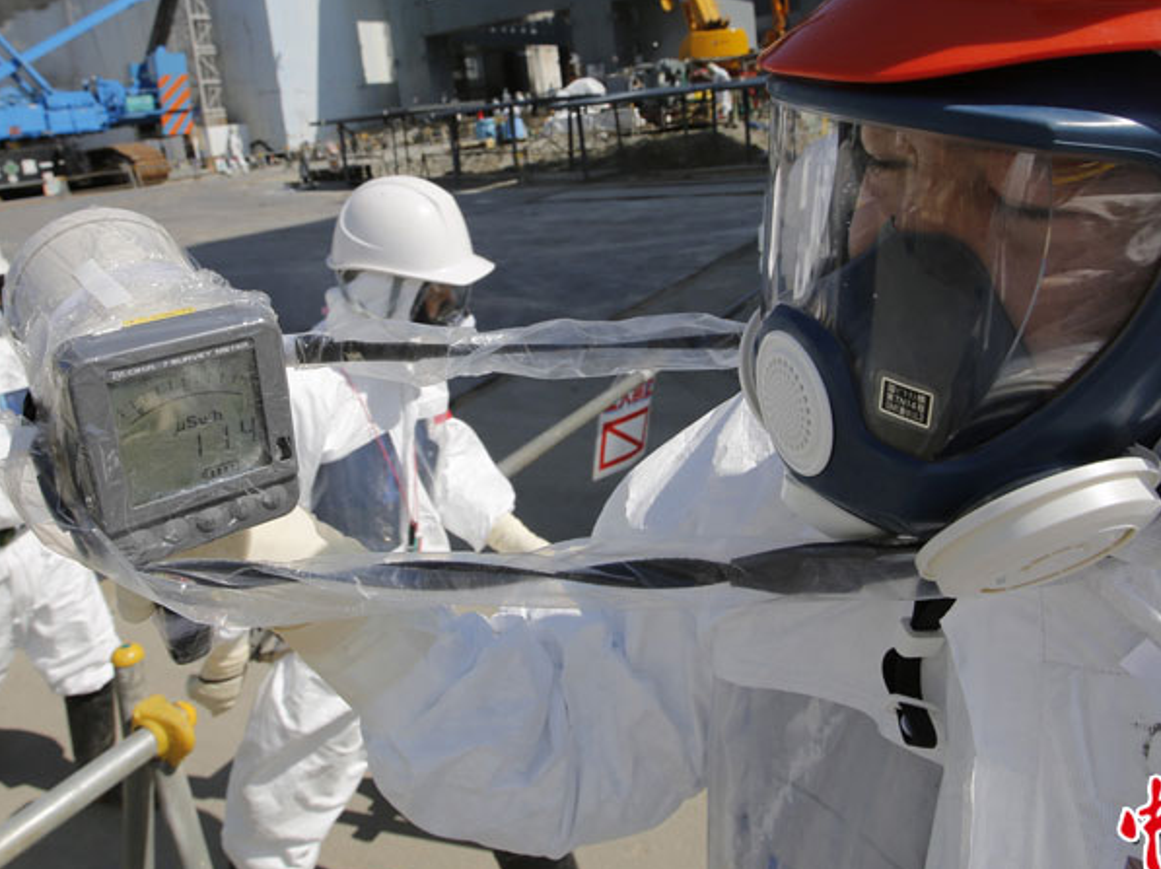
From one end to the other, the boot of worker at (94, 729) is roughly 0.3 m.
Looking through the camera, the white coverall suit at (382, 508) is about 2.5 m away.
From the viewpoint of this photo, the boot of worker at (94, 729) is 3.2 m away.
